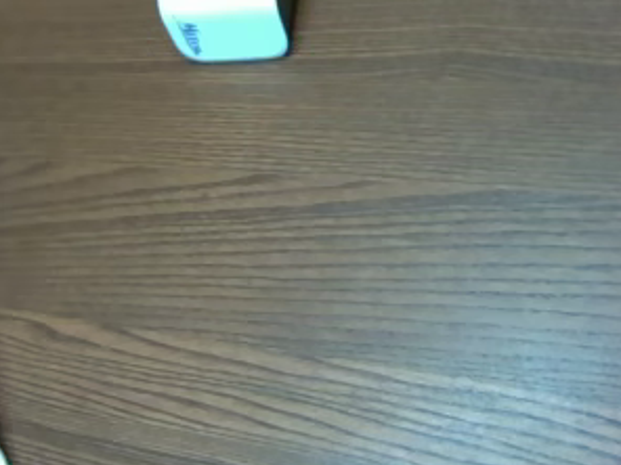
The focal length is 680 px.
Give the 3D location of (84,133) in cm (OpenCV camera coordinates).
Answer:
(-17.7, -7.8, 53.3)

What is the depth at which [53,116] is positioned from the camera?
0.549m

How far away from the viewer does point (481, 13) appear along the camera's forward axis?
47.5 cm

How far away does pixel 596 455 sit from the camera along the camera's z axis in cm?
35.8

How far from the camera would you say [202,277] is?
0.460 m

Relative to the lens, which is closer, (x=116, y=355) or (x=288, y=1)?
(x=116, y=355)

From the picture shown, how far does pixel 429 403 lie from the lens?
0.391m

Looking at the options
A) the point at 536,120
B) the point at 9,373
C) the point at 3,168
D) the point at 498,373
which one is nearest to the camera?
the point at 498,373

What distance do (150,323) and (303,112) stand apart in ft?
0.597

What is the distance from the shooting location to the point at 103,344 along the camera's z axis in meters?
0.461

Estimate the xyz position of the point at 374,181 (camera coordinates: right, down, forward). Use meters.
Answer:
(0.042, -0.034, 0.451)

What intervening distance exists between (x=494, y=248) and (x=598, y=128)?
10.1 cm

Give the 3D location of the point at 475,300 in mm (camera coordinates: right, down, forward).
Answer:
(98, 40, 405)

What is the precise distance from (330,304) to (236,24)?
0.683 ft

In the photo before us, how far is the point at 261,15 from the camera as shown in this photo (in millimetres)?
467

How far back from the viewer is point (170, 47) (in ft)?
1.777

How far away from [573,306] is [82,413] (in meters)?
0.315

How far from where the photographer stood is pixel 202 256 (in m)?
0.465

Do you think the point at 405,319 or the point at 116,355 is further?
the point at 116,355

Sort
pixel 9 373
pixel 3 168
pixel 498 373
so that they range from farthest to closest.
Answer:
1. pixel 3 168
2. pixel 9 373
3. pixel 498 373

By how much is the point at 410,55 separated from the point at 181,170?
0.183 m

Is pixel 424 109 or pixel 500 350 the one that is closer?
pixel 500 350

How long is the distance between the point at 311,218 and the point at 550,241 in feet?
0.495
